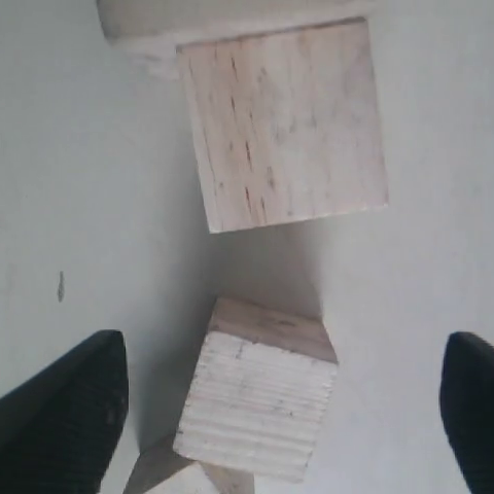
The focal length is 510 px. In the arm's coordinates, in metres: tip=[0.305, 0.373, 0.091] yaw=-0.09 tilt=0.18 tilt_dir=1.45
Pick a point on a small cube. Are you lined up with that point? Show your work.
Small cube: pixel (260, 388)
Where the gripper would land: (277, 254)
Offset right in the image ≈ -0.006 m
Offset up in the image ≈ -0.037 m
Image right, in the arm's axes = (cos(yaw), sin(yaw)) = (cos(-0.09), sin(-0.09)) = (0.996, -0.090)
Image up, in the arm's axes = (-sin(yaw), cos(yaw)) = (0.090, 0.996)
Move = offset right × image right + offset up × image up = -0.006 × (0.996, -0.090) + (-0.037) × (0.090, 0.996) = (-0.009, -0.036) m
New position = tip + move = (0.305, 0.373) + (-0.009, -0.036) = (0.296, 0.337) m
Length of the move = √((-0.009)² + (-0.036)²) = 0.037 m
Lined up (within 0.02 m)? 0.037 ≥ 0.02, so no
